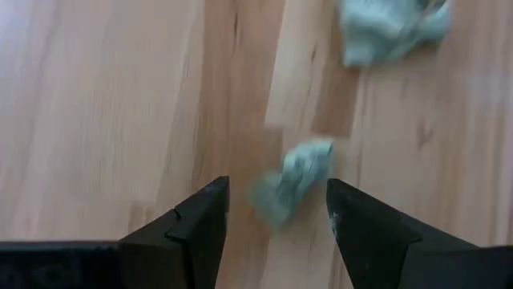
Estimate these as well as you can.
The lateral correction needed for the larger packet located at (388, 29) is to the right.
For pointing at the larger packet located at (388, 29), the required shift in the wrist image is up.
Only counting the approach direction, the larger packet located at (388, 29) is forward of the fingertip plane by 0.024 m.
